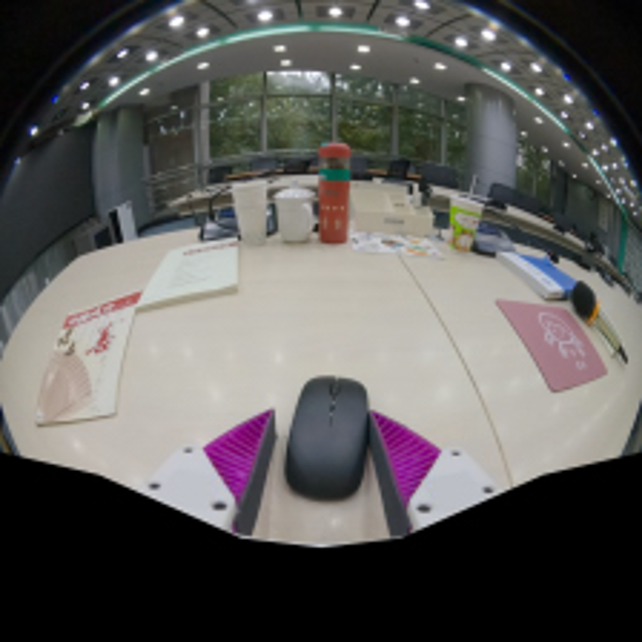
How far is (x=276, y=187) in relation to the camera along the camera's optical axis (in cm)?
145.9

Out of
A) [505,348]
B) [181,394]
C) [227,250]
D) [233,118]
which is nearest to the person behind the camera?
[181,394]

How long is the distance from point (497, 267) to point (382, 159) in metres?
5.22

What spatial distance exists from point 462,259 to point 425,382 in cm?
40.3

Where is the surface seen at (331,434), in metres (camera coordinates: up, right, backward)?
(-0.075, 0.006, -0.153)

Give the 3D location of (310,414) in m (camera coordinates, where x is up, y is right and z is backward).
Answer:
(-0.065, -0.007, -0.166)

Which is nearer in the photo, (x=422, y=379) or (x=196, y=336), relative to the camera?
(x=422, y=379)

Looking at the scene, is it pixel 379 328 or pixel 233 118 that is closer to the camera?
pixel 379 328

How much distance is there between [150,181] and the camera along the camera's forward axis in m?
3.73

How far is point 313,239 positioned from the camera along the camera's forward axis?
559mm

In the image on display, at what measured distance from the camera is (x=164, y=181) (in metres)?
3.85

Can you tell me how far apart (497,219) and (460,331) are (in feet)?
6.44

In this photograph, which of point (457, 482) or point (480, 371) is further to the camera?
point (480, 371)

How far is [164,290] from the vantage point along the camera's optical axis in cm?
36.0

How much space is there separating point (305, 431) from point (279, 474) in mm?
48

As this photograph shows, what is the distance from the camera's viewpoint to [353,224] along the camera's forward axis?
63.8cm

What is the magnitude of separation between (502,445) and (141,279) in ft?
2.10

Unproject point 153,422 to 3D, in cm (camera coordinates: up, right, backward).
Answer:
(-9.8, -16.1, -18.4)

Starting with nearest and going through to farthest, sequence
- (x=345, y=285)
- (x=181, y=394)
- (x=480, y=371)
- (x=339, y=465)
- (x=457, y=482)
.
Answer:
1. (x=457, y=482)
2. (x=339, y=465)
3. (x=181, y=394)
4. (x=480, y=371)
5. (x=345, y=285)

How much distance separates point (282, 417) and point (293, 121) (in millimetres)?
5350

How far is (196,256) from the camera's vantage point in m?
0.47

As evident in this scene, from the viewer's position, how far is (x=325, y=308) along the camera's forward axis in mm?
336

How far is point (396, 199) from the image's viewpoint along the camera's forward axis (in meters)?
0.62
